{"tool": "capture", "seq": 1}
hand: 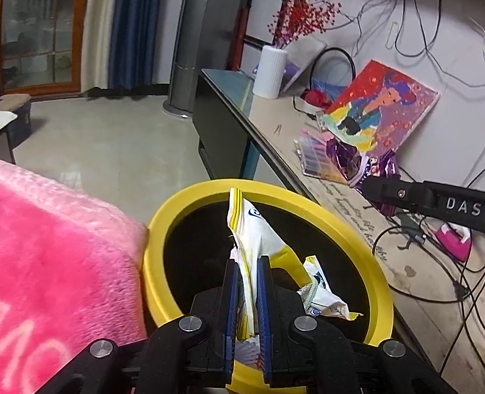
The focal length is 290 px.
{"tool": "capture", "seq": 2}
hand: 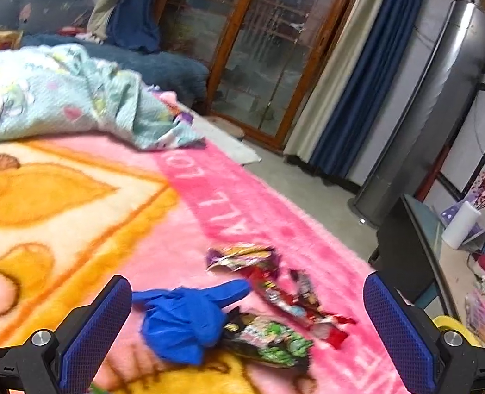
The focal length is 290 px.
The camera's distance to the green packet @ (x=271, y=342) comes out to 19.7 cm.
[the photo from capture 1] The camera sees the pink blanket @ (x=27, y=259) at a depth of 16.8 cm.
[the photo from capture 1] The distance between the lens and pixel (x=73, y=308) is 15.1 cm.
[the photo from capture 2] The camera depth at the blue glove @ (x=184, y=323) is 17.4 cm.
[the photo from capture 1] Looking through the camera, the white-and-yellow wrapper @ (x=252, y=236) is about 13.1 cm away.
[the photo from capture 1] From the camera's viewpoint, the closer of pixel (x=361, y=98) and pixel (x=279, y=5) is pixel (x=361, y=98).
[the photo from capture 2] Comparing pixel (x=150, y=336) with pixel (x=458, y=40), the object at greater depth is pixel (x=458, y=40).
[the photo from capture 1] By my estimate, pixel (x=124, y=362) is 6.7 cm from the camera.
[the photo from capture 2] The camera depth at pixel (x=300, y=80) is 222.0 cm.
